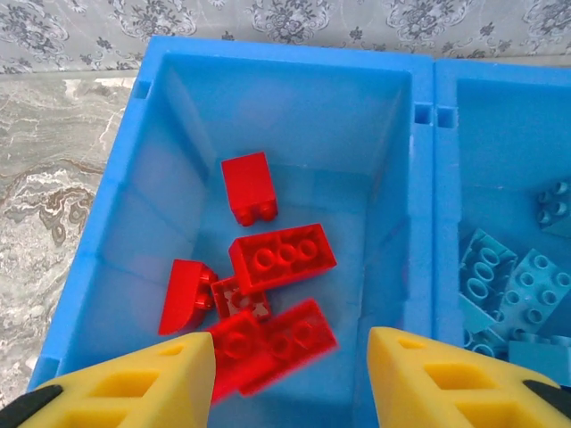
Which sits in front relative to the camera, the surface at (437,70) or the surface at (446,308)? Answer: The surface at (446,308).
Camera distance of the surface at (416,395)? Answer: Around 2.4 in.
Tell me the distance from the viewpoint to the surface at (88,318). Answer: Around 5.8 in.
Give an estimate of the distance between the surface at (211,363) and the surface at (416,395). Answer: Around 2.1 in.
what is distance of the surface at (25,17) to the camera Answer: Around 11.5 in.
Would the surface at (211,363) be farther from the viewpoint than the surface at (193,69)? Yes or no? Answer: No.
